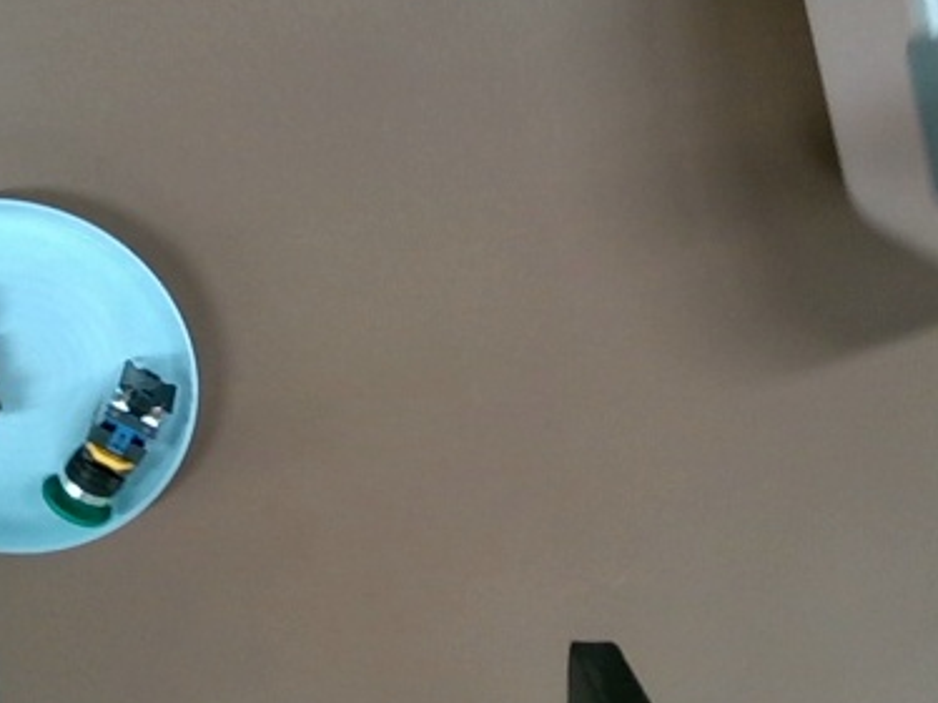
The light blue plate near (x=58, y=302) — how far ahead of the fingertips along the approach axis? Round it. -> 13 inches.
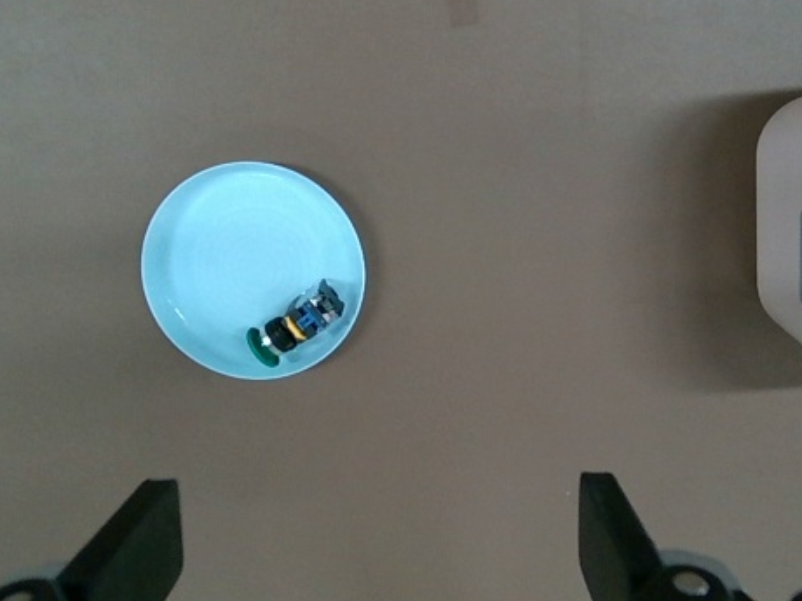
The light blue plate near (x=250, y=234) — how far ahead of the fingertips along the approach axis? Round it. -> 16 inches.
